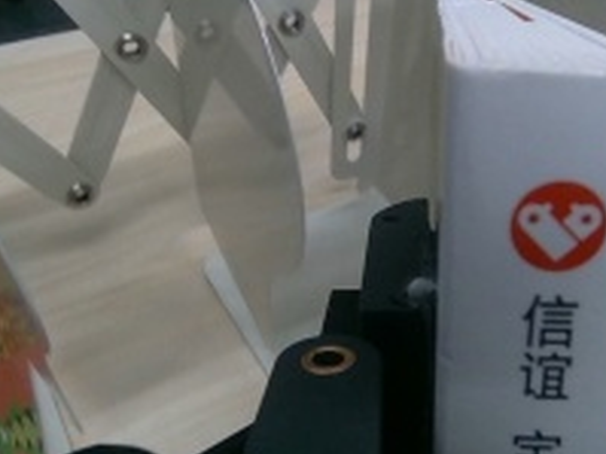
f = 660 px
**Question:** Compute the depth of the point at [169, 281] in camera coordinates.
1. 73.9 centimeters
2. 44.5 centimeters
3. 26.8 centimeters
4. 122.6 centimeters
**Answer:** 3

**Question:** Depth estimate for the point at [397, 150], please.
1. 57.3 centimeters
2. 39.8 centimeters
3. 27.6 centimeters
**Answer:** 3

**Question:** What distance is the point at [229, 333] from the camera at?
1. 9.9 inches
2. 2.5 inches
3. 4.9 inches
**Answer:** 1

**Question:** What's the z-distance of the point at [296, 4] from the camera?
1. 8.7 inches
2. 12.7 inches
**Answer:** 1

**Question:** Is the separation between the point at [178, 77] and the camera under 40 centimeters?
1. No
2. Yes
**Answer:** 2

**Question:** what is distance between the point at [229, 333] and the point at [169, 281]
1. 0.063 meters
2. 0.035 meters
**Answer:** 2

